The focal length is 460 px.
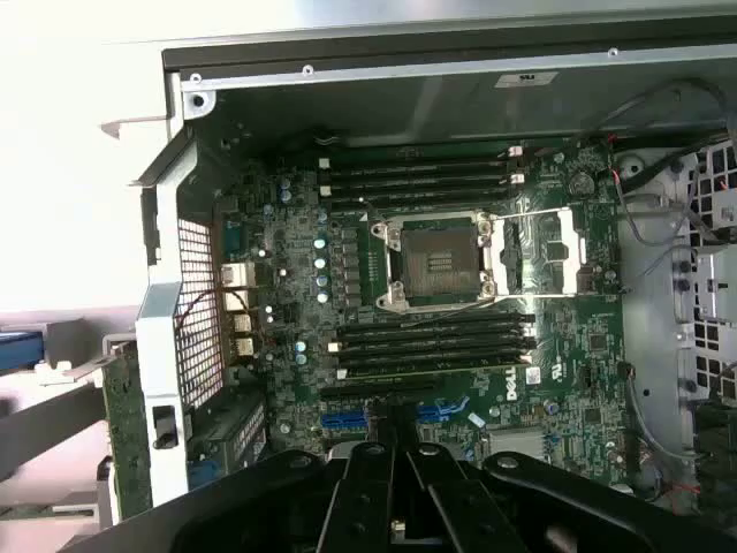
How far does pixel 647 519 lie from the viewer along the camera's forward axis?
7.9 centimetres

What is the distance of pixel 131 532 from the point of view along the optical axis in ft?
0.243

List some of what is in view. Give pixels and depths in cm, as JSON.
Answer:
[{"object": "motherboard", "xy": [461, 289], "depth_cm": 35.2}]

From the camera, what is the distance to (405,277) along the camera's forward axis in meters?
0.350

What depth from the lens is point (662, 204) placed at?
0.368 metres

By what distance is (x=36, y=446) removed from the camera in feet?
0.920

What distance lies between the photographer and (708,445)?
30.5 centimetres

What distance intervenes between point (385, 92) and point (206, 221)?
14.6cm

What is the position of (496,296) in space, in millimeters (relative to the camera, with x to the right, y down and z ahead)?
(100, 11, 350)

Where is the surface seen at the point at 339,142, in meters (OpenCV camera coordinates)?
(-0.021, -0.104, 0.336)

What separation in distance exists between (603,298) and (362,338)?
19.4 centimetres

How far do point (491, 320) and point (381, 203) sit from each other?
4.90 inches

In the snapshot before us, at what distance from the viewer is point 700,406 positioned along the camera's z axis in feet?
1.018

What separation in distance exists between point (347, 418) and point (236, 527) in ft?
0.898

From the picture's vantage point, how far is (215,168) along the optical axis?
0.845 feet

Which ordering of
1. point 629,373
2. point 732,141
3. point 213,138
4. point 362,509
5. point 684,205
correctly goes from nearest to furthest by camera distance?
1. point 362,509
2. point 213,138
3. point 732,141
4. point 629,373
5. point 684,205

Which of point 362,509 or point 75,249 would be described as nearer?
point 362,509

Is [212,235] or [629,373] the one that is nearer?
[212,235]
